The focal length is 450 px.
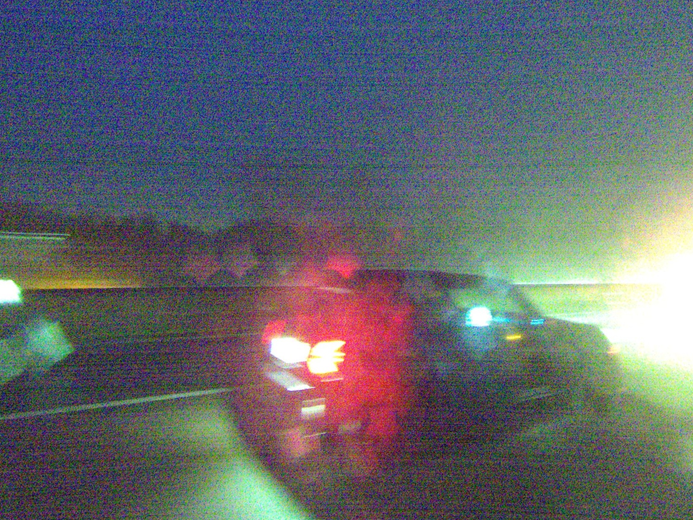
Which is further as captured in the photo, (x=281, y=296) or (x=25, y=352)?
(x=25, y=352)

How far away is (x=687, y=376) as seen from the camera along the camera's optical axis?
19.3 ft

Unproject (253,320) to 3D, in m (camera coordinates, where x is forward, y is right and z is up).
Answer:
(3.29, -0.67, -0.42)

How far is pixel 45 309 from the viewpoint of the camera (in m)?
8.72

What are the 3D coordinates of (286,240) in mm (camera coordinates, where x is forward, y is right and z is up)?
(41314, -5434, 1663)

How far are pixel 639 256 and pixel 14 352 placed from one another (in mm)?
17411

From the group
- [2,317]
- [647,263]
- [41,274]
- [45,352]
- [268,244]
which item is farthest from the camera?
[268,244]

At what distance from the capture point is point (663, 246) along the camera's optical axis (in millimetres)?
14360

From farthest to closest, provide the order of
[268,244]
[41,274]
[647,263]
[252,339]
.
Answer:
[268,244] → [41,274] → [647,263] → [252,339]

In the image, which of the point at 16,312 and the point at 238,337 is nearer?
the point at 238,337

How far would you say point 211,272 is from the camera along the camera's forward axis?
3.09 meters

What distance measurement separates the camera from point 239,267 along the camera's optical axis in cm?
348

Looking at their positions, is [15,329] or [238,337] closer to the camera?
[238,337]

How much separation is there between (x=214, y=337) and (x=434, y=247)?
48344 mm

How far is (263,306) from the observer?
11.0 feet

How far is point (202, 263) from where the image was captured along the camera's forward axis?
11.1 ft

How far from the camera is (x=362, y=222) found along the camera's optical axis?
151 ft

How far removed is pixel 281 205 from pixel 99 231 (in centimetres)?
2142

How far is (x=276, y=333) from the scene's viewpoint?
3205mm

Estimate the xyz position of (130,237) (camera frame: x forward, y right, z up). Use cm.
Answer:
(2121, -978, 97)

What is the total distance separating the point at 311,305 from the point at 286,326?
61 centimetres

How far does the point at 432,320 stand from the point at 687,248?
13.2m

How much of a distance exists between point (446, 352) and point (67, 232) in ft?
69.2
